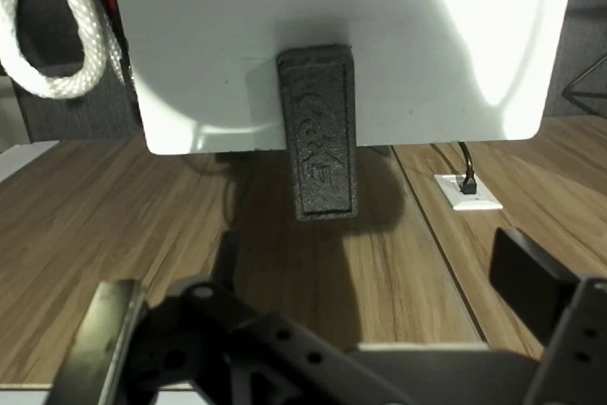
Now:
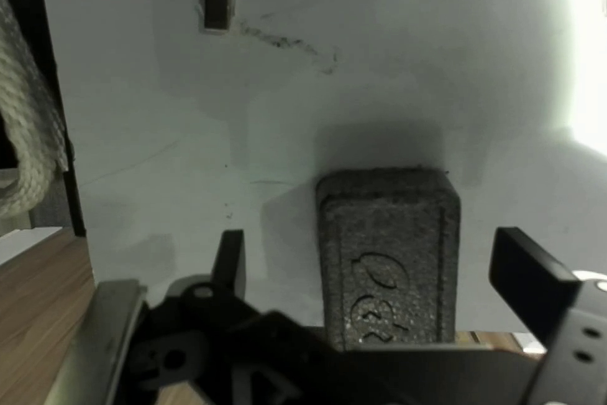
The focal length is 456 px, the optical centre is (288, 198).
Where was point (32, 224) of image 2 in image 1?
[31, 139]
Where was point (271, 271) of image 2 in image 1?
[253, 115]
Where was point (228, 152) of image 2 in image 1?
[223, 41]
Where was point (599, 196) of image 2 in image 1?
[436, 58]
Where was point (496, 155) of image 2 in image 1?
[378, 36]
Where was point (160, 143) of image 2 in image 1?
[181, 36]
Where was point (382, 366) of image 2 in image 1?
on the gripper
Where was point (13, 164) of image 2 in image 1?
[72, 59]
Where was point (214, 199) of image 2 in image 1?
[216, 71]
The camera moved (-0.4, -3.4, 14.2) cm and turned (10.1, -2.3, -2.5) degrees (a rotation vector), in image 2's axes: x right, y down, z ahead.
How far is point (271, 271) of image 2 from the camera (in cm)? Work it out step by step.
Match in image 1: (253, 115)
Lens distortion: small
With the camera's turn undone = (253, 115) rotated by (-10.1, 2.3, 2.5) degrees = (274, 195)
Parallax in y = 195 - 271 = -76 px
Pixels from centre = 195 - 198 = -3 px
Depth = (focal length * move down - pixels from centre * move ahead) / parallax = (456 * (-3.4) - (-3) * 14.2) / (-76) = (-1550.4 - (-42.6)) / (-76) = -1507.8 / (-76) = 19.8 cm
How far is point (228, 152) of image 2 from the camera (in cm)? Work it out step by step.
Match in image 1: (223, 41)
Lens distortion: small
With the camera's turn undone = (223, 41) rotated by (-10.1, 2.3, 2.5) degrees = (249, 125)
Parallax in y = 125 - 152 = -27 px
Pixels from centre = 125 - 198 = -73 px
Depth = (focal length * move down - pixels from centre * move ahead) / parallax = (456 * (-3.4) - (-73) * 14.2) / (-27) = (-1550.4 - (-1036.6)) / (-27) = -513.8 / (-27) = 19.0 cm
